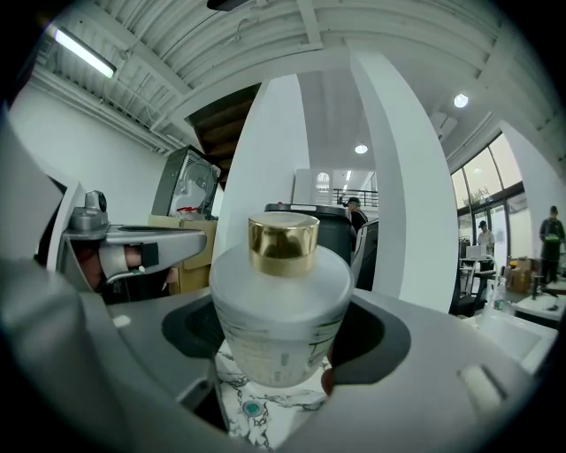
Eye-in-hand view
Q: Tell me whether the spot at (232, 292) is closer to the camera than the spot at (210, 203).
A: yes
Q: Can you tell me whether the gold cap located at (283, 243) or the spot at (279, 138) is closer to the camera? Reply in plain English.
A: Weighing the gold cap located at (283, 243) against the spot at (279, 138) for camera distance, the nearer is the gold cap located at (283, 243).
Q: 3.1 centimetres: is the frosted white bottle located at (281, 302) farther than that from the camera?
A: yes
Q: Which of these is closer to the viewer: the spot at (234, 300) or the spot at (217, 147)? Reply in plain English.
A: Of the spot at (217, 147) and the spot at (234, 300), the one nearer the lens is the spot at (234, 300).
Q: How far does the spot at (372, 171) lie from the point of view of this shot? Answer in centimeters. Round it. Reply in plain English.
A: The spot at (372, 171) has a depth from the camera of 518 centimetres.
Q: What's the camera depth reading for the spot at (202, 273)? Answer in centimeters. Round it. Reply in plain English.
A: From the viewpoint of this photo, the spot at (202, 273) is 70 centimetres away.
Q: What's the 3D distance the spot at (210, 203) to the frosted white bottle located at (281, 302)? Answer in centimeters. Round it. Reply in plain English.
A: Going straight from the spot at (210, 203) to the frosted white bottle located at (281, 302) covers 177 centimetres.
